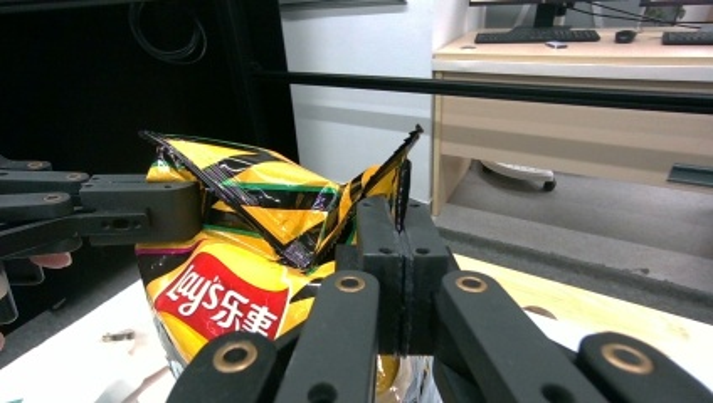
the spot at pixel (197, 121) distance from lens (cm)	147.3
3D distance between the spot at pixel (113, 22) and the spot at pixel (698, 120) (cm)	184.3
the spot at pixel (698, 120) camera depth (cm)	108.2
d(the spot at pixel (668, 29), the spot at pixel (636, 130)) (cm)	52.1
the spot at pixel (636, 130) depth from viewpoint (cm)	117.5
